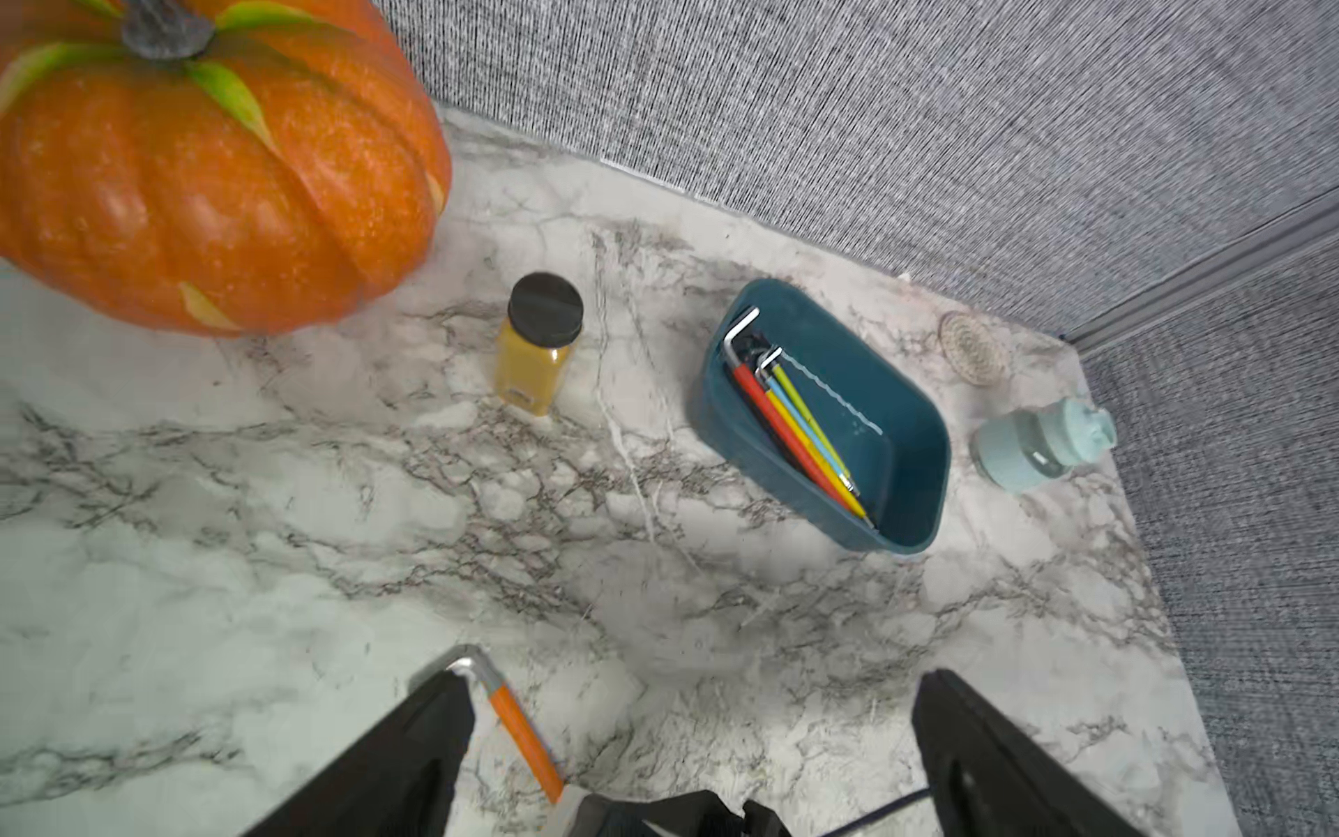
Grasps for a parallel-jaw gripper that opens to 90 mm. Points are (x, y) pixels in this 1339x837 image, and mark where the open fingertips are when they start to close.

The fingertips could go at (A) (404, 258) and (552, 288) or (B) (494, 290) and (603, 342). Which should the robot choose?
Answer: B

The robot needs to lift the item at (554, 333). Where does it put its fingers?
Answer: [[485, 317], [591, 349]]

